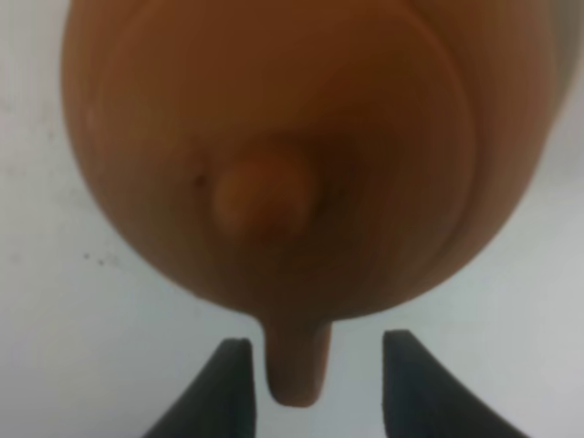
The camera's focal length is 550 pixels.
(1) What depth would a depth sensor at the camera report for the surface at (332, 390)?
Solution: 0.202 m, roughly.
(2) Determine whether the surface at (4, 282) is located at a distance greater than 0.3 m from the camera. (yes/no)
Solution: no
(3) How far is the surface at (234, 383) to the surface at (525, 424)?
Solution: Roughly 0.138 m in a straight line.
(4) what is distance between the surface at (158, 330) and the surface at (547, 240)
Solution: They're about 0.133 m apart.
